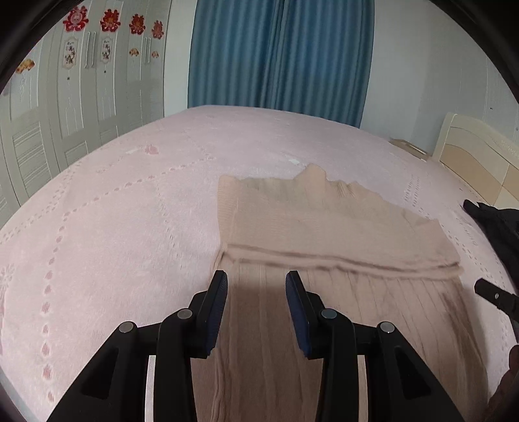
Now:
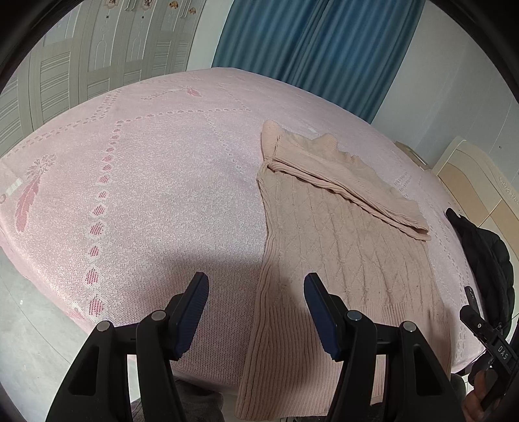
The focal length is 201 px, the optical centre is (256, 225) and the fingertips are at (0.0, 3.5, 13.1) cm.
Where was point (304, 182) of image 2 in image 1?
[278, 268]
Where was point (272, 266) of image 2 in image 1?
out of view
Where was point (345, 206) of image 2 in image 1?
[345, 286]
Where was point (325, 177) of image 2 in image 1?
[309, 250]
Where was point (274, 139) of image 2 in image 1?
[230, 207]
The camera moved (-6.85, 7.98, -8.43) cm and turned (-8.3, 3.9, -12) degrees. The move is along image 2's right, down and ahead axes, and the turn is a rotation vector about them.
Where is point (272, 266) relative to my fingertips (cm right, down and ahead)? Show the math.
Same point in image 1: out of view, so can't triangulate
Estimated depth ~ 17.3 cm
Right of the camera ~ 1.5 cm
Down from the camera ~ 3.7 cm
Offset = (right, down, depth) - fingertips = (1.5, 3.7, 17.3) - (0.0, 3.5, 13.1) = (1.5, 0.2, 4.2) cm
Is that point where the fingertips would close? no
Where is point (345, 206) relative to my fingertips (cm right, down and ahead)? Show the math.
Same point in image 1: (345, 286)
Lens distortion: too large to triangulate
Estimated depth ~ 27.6 cm
Right of the camera ~ 13.2 cm
Down from the camera ~ -2.8 cm
Offset = (right, down, depth) - fingertips = (13.2, -2.8, 27.6) - (0.0, 3.5, 13.1) = (13.2, -6.3, 14.5) cm
Is that point where the fingertips would close? no
